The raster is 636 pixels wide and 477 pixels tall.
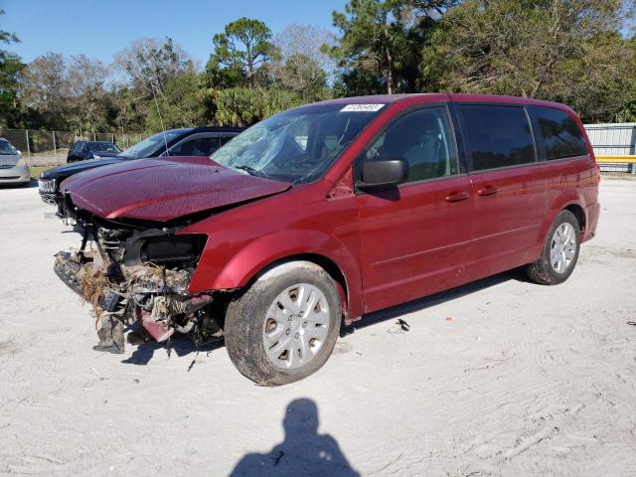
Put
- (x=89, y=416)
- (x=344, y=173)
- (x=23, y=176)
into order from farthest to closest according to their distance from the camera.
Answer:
(x=23, y=176)
(x=344, y=173)
(x=89, y=416)

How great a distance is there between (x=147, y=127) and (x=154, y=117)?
509 inches

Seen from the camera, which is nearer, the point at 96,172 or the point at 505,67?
the point at 96,172

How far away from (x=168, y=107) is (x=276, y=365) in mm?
30554

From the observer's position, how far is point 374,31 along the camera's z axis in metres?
36.2

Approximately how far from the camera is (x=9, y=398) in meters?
3.16

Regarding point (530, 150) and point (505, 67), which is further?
point (505, 67)

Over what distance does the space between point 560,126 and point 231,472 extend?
472 centimetres

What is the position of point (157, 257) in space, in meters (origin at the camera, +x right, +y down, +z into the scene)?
(-0.99, 0.12, 3.15)

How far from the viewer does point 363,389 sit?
328 cm

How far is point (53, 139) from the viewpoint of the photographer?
3198 cm

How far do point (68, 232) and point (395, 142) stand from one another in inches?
254

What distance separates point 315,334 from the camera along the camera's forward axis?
342 cm

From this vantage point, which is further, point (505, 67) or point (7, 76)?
point (7, 76)

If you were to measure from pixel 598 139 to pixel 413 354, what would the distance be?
2192 cm

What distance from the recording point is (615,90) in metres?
25.5

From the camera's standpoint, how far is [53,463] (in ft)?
8.40

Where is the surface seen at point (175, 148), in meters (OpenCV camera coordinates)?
(-2.48, -1.56, 8.87)

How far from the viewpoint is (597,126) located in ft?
71.5

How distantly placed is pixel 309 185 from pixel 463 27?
1092 inches

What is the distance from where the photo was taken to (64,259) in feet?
12.7

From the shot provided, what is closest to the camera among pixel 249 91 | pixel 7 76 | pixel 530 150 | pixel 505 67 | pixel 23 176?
pixel 530 150

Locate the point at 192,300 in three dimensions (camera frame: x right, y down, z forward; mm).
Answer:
(-736, 363, 2984)
